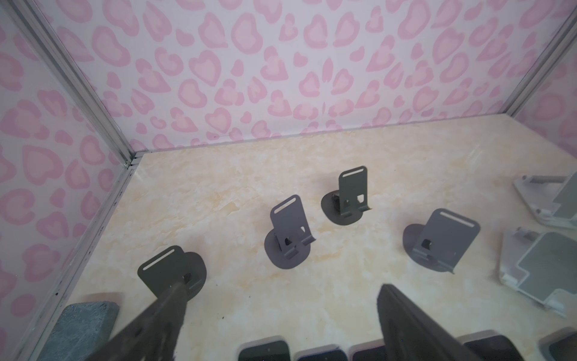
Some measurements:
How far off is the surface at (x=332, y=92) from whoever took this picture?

56.3 centimetres.

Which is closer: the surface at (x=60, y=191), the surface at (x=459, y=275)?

The surface at (x=459, y=275).

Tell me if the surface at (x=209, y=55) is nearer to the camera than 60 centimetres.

Yes.

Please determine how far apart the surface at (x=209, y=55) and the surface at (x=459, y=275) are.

64.0 centimetres.

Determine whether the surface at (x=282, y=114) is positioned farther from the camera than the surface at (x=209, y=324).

Yes.

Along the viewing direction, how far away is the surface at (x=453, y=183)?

45.9 centimetres.

